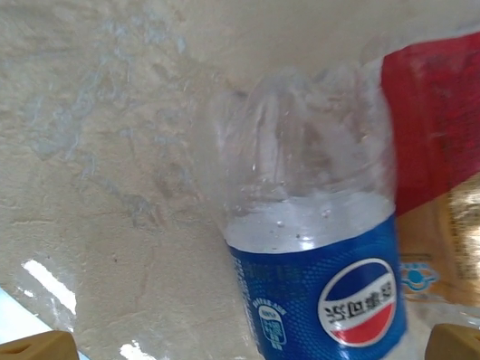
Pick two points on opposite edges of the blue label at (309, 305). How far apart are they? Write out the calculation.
True size ≈ 5.0 cm
Endpoints: (248, 317), (400, 288)
Apparent size = √((400 - 248)² + (317 - 288)²) = 155 px
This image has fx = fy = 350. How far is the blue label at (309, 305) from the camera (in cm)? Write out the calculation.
Distance from the camera = focal length × true size / apparent size = 350 × 5.0 / 155 = 11.3 cm
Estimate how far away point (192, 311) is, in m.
0.150
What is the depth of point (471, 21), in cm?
16.5
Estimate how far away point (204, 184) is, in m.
0.146
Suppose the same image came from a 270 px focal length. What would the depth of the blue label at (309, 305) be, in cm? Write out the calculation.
Distance from the camera = focal length × true size / apparent size = 270 × 5.0 / 155 = 8.7 cm
